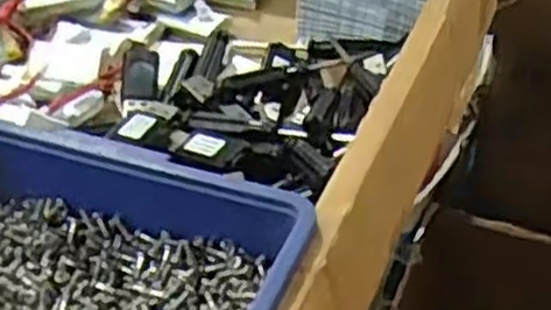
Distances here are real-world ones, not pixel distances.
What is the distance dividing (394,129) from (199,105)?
10.4cm

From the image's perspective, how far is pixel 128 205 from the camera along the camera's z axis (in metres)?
0.302

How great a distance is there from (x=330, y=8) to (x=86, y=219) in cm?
18.4

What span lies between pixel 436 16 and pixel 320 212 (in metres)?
0.123

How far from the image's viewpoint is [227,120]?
37.1 cm

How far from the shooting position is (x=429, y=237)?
920 millimetres

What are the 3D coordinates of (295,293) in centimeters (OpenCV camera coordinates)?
(0.6, 4.1, 25.6)

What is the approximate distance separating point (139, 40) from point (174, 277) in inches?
7.51

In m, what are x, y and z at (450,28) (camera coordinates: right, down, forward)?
(0.075, -0.054, 0.370)

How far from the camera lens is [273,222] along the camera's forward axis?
28.2cm

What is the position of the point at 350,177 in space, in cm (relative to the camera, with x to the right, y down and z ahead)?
(2.5, 0.8, 29.0)

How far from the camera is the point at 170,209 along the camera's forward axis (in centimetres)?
29.5

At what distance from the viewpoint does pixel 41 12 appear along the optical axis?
0.451 meters

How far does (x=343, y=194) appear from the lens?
0.933 ft

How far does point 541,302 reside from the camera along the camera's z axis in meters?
0.927

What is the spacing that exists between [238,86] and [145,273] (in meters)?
0.119

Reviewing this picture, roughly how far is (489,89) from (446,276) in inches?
8.77

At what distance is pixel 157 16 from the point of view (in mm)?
461
